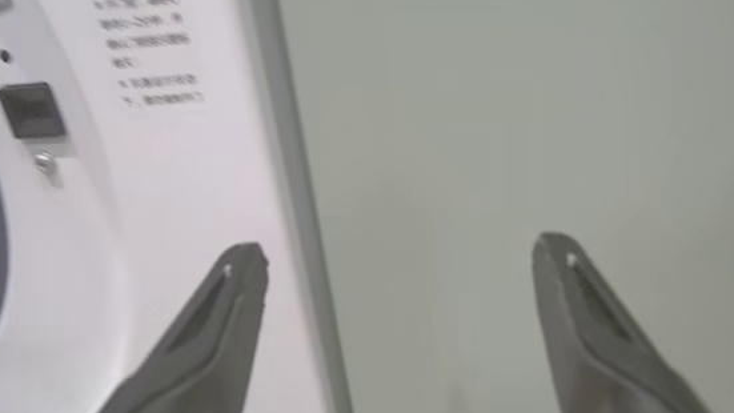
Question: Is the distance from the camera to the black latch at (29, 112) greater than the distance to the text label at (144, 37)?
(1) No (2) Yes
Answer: 2

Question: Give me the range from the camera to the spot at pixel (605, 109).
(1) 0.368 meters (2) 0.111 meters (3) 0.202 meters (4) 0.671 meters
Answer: 3

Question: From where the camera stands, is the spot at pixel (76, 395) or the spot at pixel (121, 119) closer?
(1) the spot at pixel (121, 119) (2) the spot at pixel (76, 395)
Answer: 1

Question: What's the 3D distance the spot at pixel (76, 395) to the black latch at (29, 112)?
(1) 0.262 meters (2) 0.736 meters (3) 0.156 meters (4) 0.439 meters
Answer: 3

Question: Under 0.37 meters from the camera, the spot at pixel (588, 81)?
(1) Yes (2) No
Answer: 1

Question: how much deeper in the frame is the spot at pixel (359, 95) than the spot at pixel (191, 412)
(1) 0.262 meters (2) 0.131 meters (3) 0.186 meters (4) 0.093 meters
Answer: 2

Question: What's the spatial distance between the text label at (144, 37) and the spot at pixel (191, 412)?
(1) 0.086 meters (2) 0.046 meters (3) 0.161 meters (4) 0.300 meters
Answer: 3

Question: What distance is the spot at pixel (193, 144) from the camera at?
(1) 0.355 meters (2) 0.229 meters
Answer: 2

